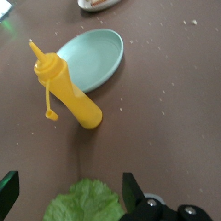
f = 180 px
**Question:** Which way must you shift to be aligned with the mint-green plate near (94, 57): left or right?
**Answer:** Easy: right.

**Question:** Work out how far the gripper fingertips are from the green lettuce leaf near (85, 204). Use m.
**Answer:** 0.117 m.

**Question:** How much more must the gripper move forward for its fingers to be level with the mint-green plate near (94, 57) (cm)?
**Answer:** The mint-green plate near (94, 57): 28.0 cm.

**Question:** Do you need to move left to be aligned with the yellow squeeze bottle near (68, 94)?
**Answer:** Yes.

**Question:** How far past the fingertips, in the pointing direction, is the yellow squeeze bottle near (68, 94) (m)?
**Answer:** About 0.112 m along the axis.

